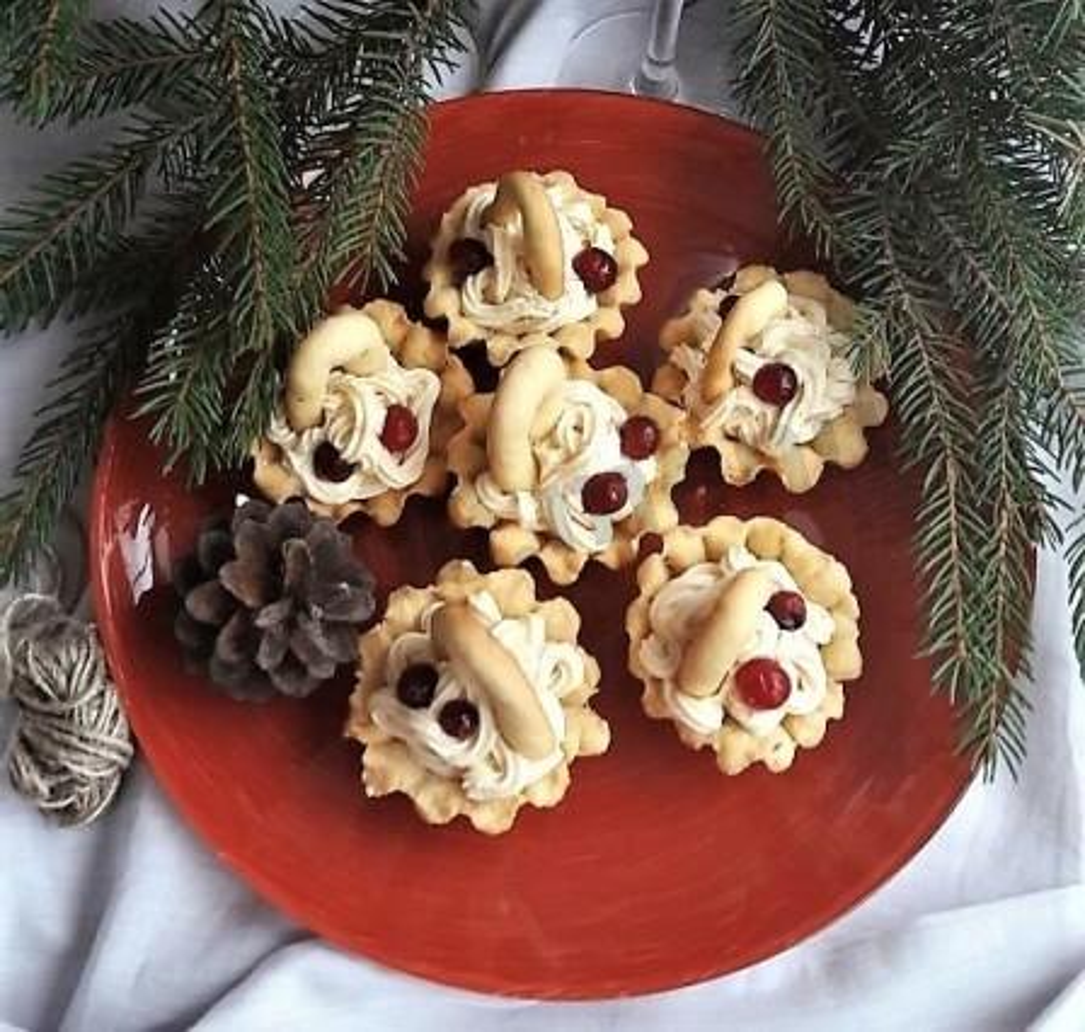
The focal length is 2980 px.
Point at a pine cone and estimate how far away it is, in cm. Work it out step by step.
Position in the image: (272, 602)
Edges: (209, 674), (335, 526)
Span in pixels = √((335 - 209)² + (674 - 526)²) = 194 px
Physical span ≈ 5.6 cm
Depth = focal length · physical span / span in pixels = 2980 · 5.6 / 194 = 86.0 cm
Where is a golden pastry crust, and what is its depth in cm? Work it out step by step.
Position in the image: (398, 757)
Edges: (429, 822), (512, 570)
Span in pixels = √((512 - 429)² + (822 - 570)²) = 265 px
Physical span ≈ 7.8 cm
Depth = focal length · physical span / span in pixels = 2980 · 7.8 / 265 = 87.7 cm
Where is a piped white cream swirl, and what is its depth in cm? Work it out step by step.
Position in the image: (485, 742)
Edges: (405, 742), (580, 652)
Span in pixels = √((580 - 405)² + (742 - 652)²) = 197 px
Physical span ≈ 5.7 cm
Depth = focal length · physical span / span in pixels = 2980 · 5.7 / 197 = 86.2 cm
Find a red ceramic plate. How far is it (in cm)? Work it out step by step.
Position in the image: (630, 805)
Edges: (500, 987), (659, 107)
Span in pixels = √((659 - 500)² + (987 - 107)²) = 894 px
Physical span ≈ 26.7 cm
Depth = focal length · physical span / span in pixels = 2980 · 26.7 / 894 = 89.0 cm
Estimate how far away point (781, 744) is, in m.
0.877
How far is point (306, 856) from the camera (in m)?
0.879
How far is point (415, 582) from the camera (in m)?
0.908
